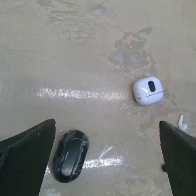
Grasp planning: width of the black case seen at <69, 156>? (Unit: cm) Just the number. 3.8
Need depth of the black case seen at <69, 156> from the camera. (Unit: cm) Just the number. 22.2
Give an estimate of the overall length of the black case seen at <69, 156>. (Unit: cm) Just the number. 6.5
